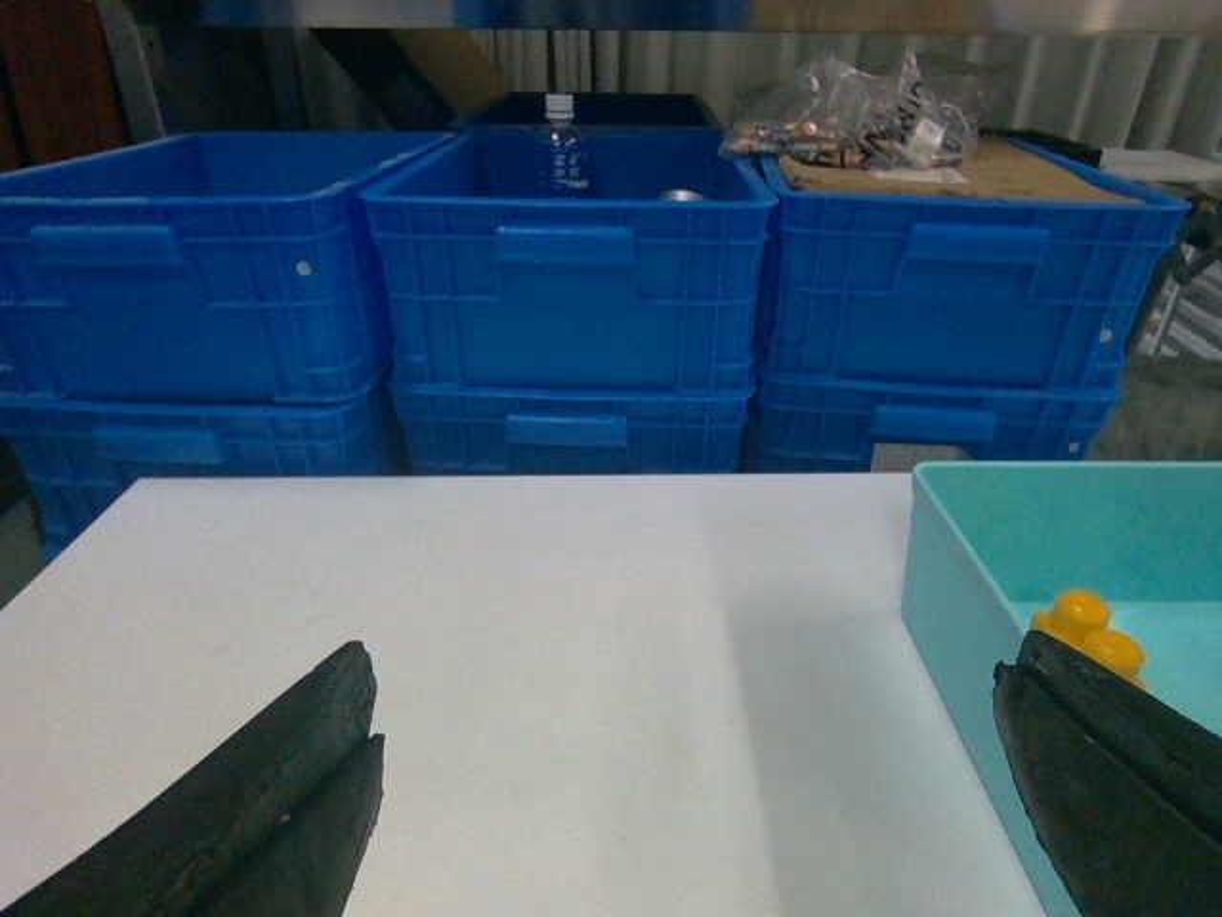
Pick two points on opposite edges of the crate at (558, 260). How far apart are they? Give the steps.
Physical span ≈ 28.6 cm
Opposite edges: (384, 260), (758, 260)
Span in the image = 758 - 384 = 374 px
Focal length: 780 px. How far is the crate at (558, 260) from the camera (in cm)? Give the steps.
Distance = focal length * physical span / span in the image = 780 * 28.6 / 374 = 59.6 cm
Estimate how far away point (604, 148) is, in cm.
91.4
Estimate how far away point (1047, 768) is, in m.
0.092
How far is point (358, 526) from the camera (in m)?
0.560
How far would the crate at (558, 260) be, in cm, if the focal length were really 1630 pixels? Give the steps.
Distance = focal length * physical span / span in the image = 1630 * 28.6 / 374 = 124.6 cm
